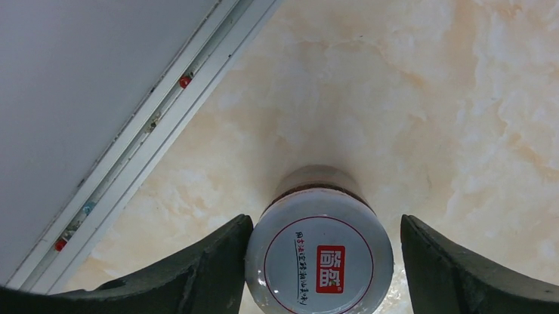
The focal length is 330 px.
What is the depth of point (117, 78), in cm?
20.8
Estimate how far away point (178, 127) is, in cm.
21.7
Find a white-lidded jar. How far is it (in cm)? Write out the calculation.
Location: (319, 260)
Edges: (260, 219), (386, 291)
Size in the image = sqrt((386 - 260)^2 + (291 - 219)^2) = 145 px
Actual size ≈ 5.7 cm
Distance = focal length * actual size / size in the image = 330 * 5.7 / 145 = 13.0 cm
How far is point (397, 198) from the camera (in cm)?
22.6
